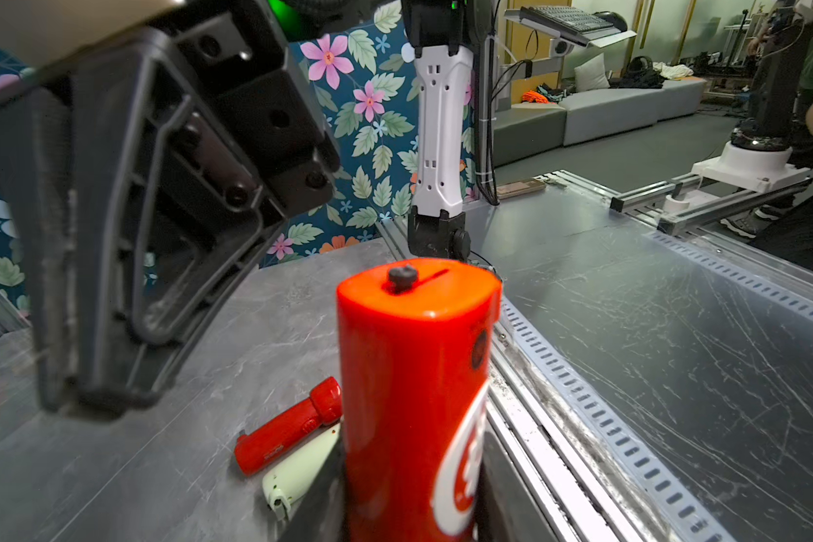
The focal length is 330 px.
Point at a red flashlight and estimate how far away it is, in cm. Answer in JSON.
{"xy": [418, 308], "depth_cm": 6.0}
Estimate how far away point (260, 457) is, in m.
0.336
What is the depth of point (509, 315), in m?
0.487
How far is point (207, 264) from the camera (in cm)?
10.7
